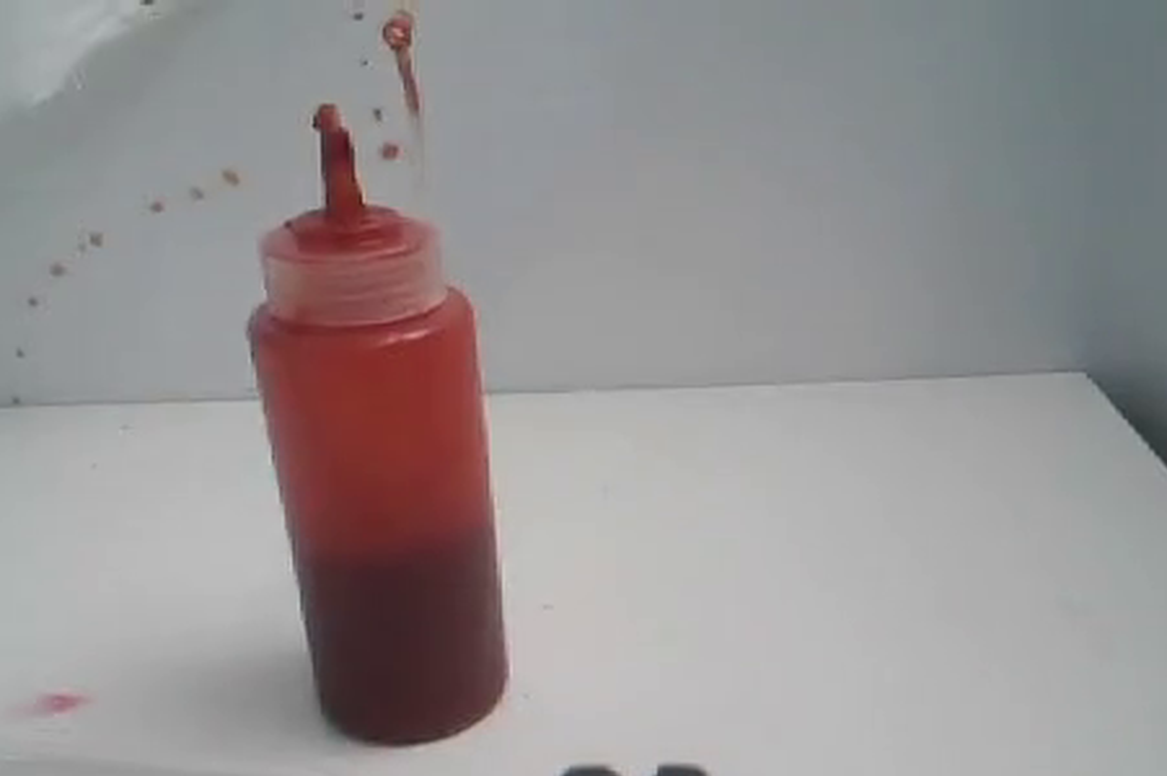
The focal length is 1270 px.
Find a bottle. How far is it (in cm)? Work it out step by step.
Location: (379, 464)
Endpoints: (330, 103), (421, 741)
Span in pixels = sqrt((421 - 330)**2 + (741 - 103)**2) = 644 px
Physical span ~ 21.1 cm
Distance = focal length * physical span / span in pixels = 1270 * 21.1 / 644 = 41.6 cm
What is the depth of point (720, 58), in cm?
63.8
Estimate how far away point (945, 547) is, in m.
0.57
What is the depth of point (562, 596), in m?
0.54
